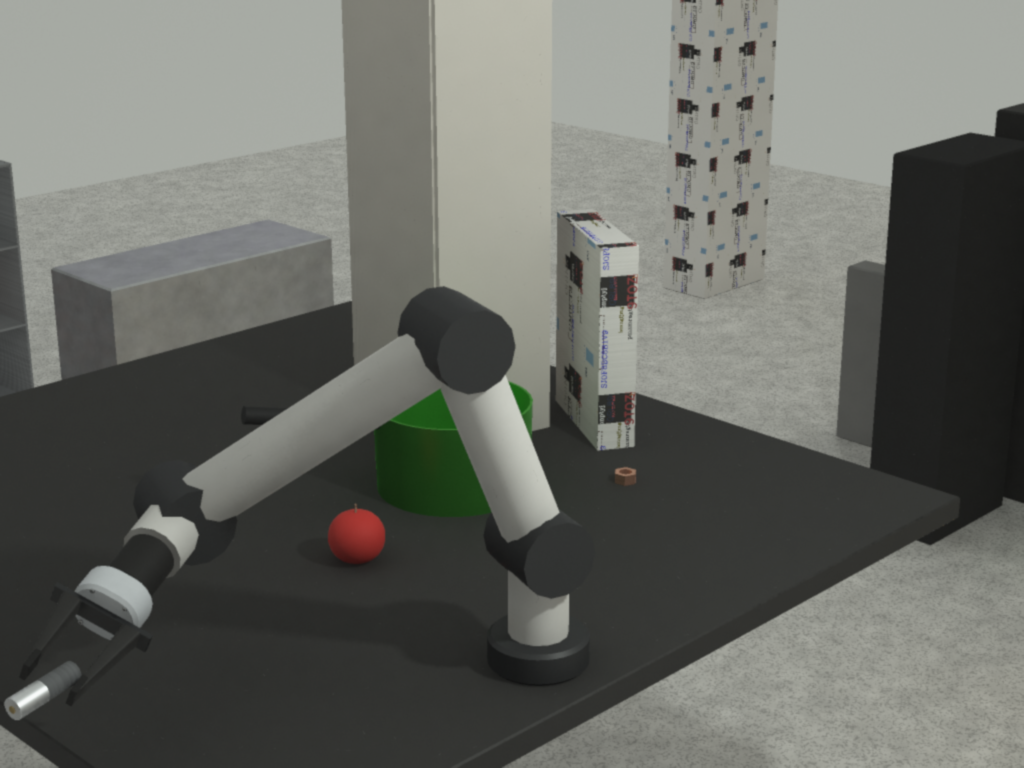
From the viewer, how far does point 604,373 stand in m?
2.270

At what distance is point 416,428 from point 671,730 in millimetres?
1225

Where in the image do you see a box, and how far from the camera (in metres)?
[596,327], 2.259 metres

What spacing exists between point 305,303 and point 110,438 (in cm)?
134.6

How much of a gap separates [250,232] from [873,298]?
1536mm

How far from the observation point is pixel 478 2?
7.000 feet

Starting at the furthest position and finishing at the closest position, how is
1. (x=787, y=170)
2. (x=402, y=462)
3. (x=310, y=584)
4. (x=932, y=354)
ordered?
(x=787, y=170)
(x=932, y=354)
(x=402, y=462)
(x=310, y=584)

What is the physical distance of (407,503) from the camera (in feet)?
6.948

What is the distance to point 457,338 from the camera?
5.107ft

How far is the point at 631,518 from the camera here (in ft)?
6.895

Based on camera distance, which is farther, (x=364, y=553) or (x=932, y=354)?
(x=932, y=354)

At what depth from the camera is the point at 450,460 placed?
6.819ft

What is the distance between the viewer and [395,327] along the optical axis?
234.1 centimetres

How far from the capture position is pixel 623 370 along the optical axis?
7.467ft

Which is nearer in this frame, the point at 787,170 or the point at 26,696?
the point at 26,696

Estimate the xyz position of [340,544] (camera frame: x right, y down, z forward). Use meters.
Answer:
(-0.194, 0.181, 1.956)

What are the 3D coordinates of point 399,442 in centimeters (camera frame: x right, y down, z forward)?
(-13.6, 7.1, 209.4)

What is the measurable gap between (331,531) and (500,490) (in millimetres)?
371
